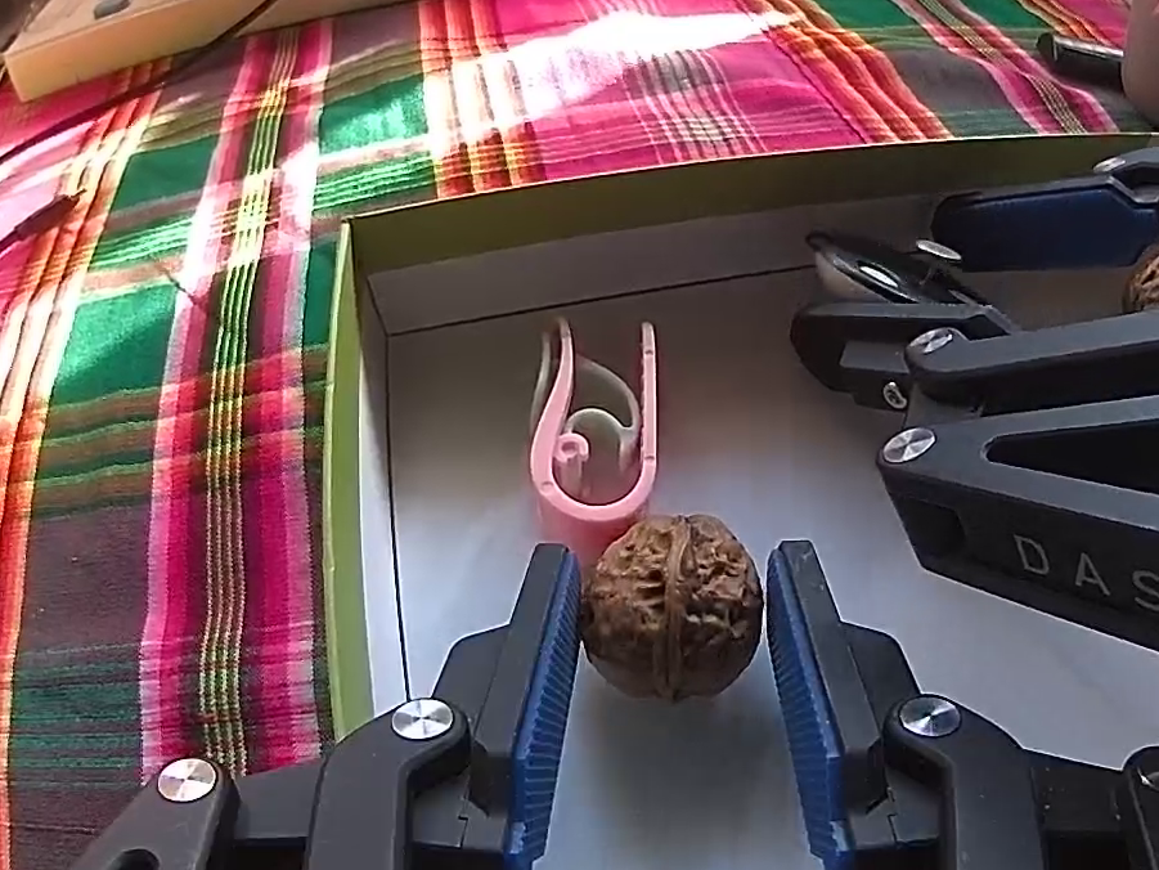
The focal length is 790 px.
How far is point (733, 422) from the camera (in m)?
0.159
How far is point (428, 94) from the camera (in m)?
0.237
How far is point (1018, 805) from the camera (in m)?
0.061
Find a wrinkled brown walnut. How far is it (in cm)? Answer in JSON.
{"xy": [672, 602], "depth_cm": 10.9}
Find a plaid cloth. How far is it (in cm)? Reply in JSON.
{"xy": [72, 584], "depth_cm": 12.8}
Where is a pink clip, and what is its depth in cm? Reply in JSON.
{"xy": [587, 457], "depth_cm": 13.7}
